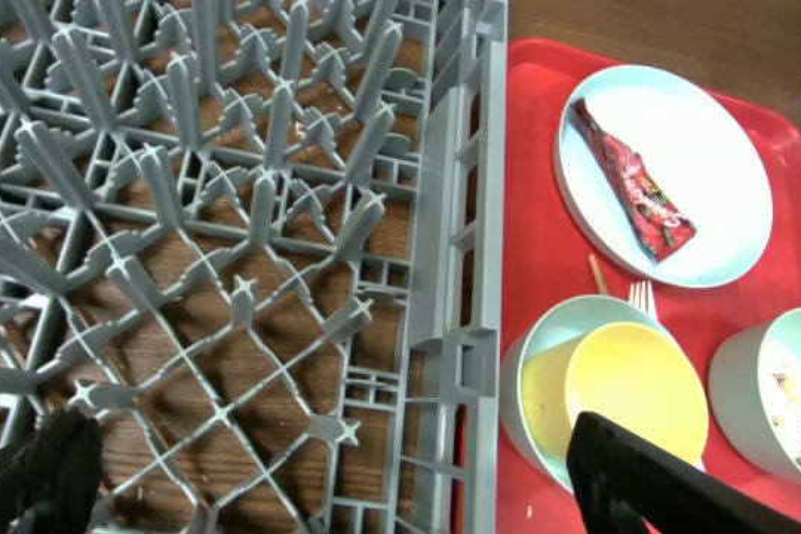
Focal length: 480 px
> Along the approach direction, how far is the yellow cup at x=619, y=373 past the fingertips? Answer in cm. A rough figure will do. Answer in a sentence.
The forward distance from the fingertips along the gripper's axis to the yellow cup at x=619, y=373 is 12cm.
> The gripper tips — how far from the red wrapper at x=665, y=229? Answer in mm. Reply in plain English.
Straight-line range from the fingertips to the red wrapper at x=665, y=229: 364mm.
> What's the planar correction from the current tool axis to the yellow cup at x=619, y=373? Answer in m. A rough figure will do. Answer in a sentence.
To center the yellow cup at x=619, y=373 on the tool axis, the gripper moves 0.14m to the right and 0.08m down.
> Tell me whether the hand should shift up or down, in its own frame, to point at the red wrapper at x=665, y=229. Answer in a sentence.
In the gripper frame, pointing straight at the red wrapper at x=665, y=229 requires the gripper to move down.
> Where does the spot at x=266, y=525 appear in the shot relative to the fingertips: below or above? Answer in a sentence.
In the shot, the spot at x=266, y=525 is below the fingertips.
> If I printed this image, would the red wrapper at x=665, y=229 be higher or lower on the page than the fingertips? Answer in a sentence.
In the image, the red wrapper at x=665, y=229 appears higher than the fingertips.
